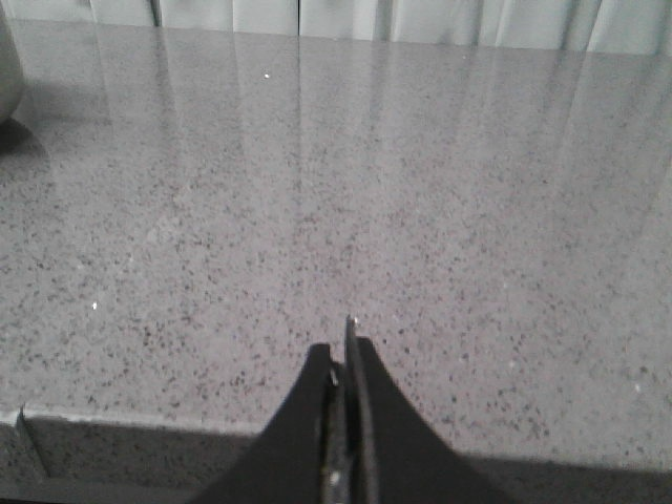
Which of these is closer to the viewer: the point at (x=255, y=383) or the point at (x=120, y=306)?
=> The point at (x=255, y=383).
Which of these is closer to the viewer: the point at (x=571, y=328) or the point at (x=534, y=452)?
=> The point at (x=534, y=452).
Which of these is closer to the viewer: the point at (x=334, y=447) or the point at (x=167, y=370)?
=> The point at (x=334, y=447).
